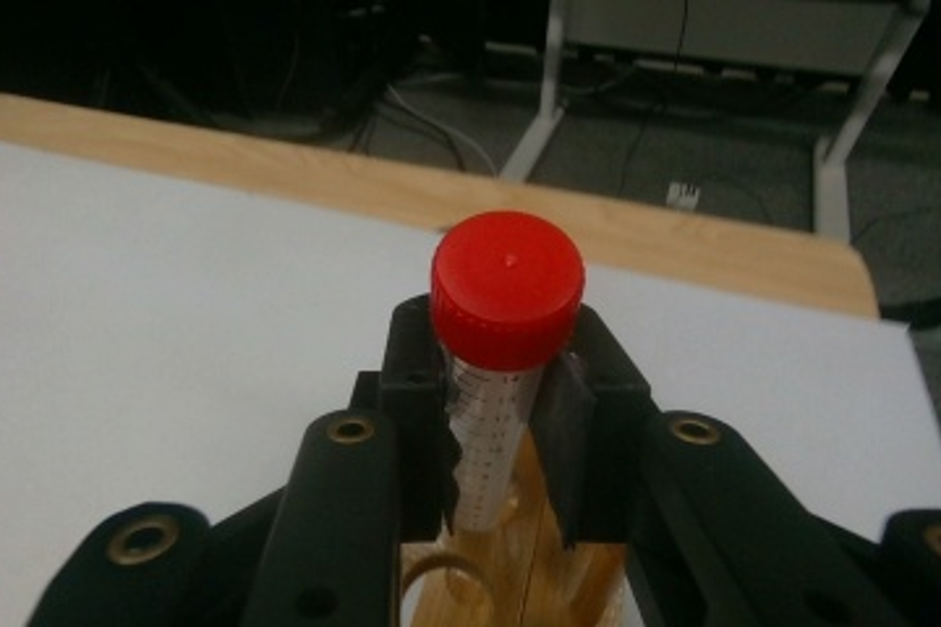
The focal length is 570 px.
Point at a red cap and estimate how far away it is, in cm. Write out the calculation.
Location: (508, 267)
Opposite edges: (432, 291), (581, 291)
Apparent size = 581 - 432 = 149 px
Actual size ≈ 2.0 cm
Depth = focal length * actual size / apparent size = 570 * 2.0 / 149 = 7.7 cm
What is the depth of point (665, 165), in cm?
152.6
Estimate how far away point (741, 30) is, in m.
1.35
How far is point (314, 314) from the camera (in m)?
0.32
